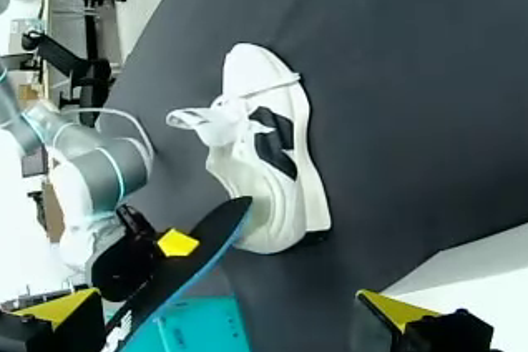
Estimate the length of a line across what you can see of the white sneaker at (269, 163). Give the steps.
Physical size ≈ 23.9 cm
Edges: (222, 79), (307, 232)
Size in the image = sqrt((307 - 222)^2 + (232 - 79)^2) = 175 px
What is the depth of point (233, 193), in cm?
45.0
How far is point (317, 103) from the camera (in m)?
0.43
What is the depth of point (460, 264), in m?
0.21
